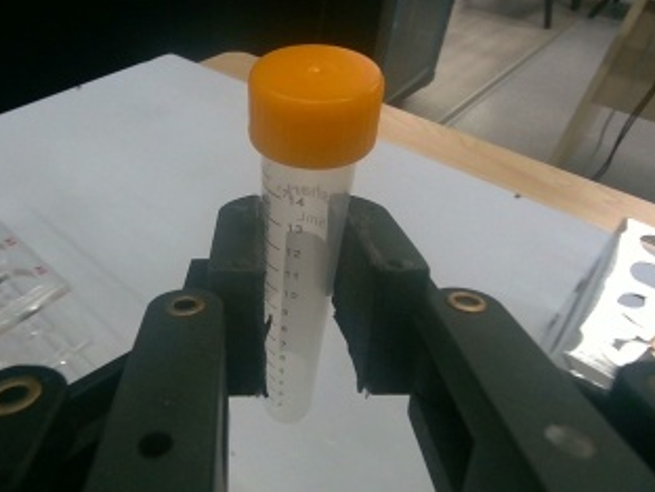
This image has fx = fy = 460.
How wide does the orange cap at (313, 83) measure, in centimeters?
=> 1.7
